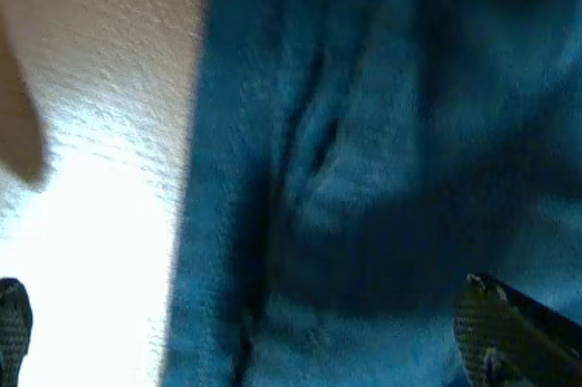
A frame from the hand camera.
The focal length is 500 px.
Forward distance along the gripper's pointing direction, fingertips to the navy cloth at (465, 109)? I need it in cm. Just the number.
5
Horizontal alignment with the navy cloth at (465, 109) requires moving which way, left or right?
right
